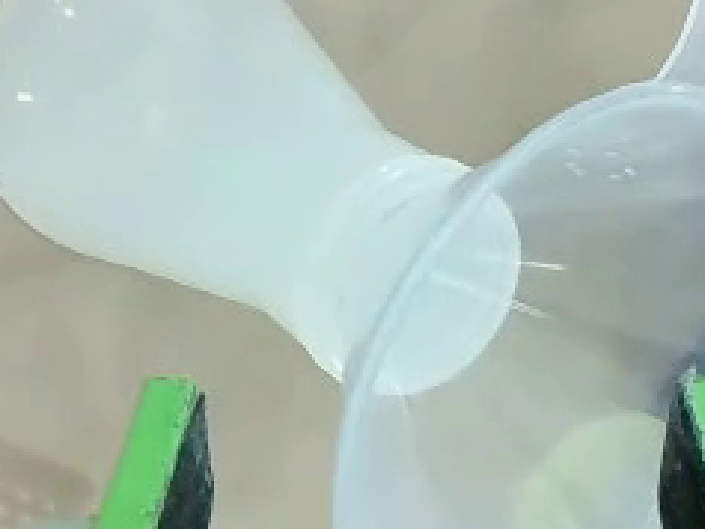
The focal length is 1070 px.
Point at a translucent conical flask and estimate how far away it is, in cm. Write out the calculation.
Position in the image: (165, 120)
Endpoints: (121, 264), (288, 11)
Span in the image = √((288 − 121)² + (264 − 11)²) = 303 px
Real span ≈ 10.0 cm
Distance = focal length × real span / span in the image = 1070 × 10.0 / 303 = 35.3 cm
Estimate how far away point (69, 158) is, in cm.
32.6
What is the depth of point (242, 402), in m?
0.393
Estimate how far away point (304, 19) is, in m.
0.360
